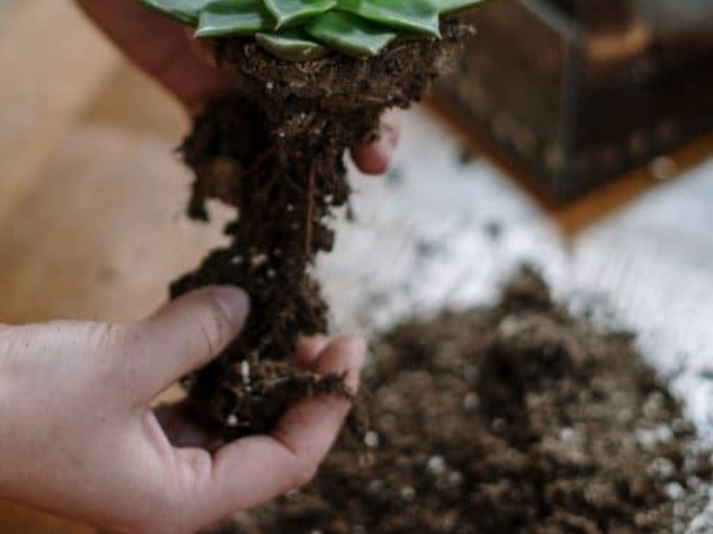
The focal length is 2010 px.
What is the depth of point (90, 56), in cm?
86.1
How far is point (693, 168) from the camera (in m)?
0.794
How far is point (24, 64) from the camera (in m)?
0.862
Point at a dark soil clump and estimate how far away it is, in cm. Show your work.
Location: (286, 202)
Edge pixels: (223, 429), (328, 57)
Size in pixels = sqrt((328 - 223)**2 + (429 - 57)**2) = 387 px
True size ~ 12.7 cm
Distance = focal length * true size / size in pixels = 2010 * 12.7 / 387 = 66.0 cm
